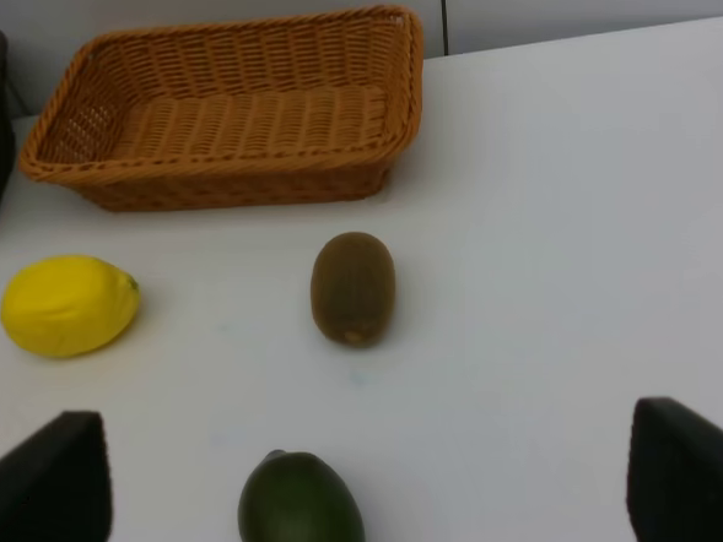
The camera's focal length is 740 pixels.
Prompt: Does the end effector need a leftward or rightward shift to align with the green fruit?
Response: left

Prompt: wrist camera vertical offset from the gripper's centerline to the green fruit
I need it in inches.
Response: down by 6.4 inches

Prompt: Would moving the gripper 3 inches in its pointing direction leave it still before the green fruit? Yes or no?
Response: yes

